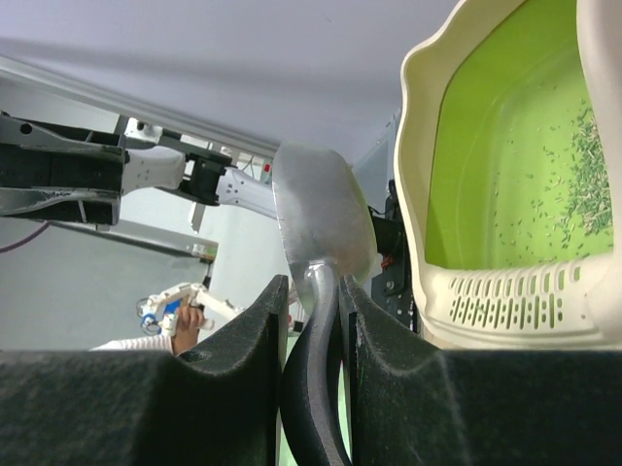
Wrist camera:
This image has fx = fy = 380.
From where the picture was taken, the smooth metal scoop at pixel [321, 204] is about 16.7 centimeters away.
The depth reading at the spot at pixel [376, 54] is 68.0 centimeters.
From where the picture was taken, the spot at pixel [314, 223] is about 16.2 centimeters away.
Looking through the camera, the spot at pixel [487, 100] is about 50.3 centimeters away.
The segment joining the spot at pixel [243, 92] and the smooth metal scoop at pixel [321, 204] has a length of 71.7 centimeters.
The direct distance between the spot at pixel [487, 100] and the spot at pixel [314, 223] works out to 44.7 centimeters.
